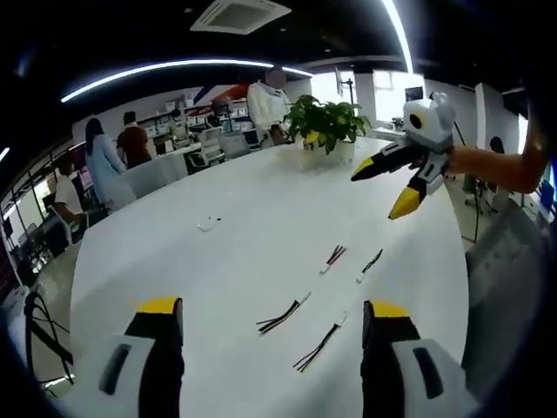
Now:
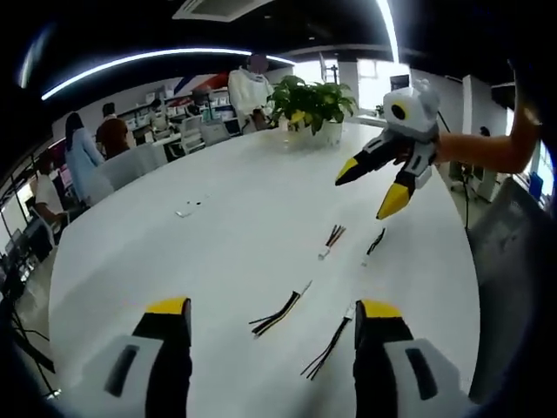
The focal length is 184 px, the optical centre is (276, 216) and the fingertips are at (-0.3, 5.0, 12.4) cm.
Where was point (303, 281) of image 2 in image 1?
[303, 292]
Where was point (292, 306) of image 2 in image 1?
[292, 312]
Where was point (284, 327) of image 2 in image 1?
[283, 331]
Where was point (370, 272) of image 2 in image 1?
[365, 288]
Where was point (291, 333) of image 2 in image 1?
[288, 336]
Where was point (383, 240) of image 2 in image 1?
[380, 260]
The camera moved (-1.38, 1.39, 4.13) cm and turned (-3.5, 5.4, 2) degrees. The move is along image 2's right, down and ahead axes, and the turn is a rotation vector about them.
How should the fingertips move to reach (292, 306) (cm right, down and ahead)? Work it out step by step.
In image 1: (292, 312)
Lens distortion: too large to triangulate
Depth ≈ 19.0 cm
Right of the camera ≈ 1.8 cm
Down from the camera ≈ 10.1 cm
From the fingertips = (right, down, depth) - fingertips = (1.8, 10.1, 19.0) - (-0.3, 5.0, 12.4) = (2.1, 5.1, 6.6) cm
Is that point where the fingertips would close? no
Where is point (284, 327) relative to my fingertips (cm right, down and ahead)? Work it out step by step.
In image 1: (283, 331)
Lens distortion: too large to triangulate
Depth ≈ 16.8 cm
Right of the camera ≈ 0.8 cm
Down from the camera ≈ 11.7 cm
From the fingertips = (right, down, depth) - fingertips = (0.8, 11.7, 16.8) - (-0.3, 5.0, 12.4) = (1.1, 6.7, 4.4) cm
Is that point where the fingertips would close? no
